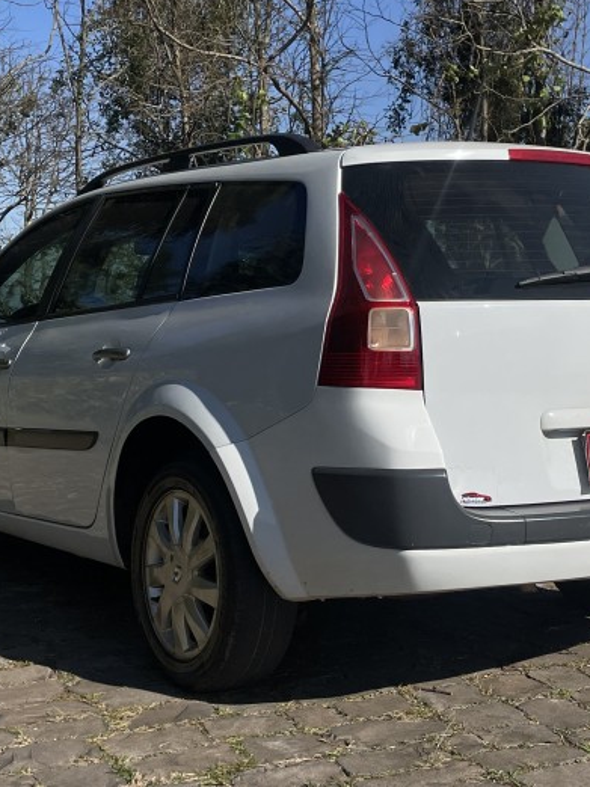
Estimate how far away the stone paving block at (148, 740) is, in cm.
372.9
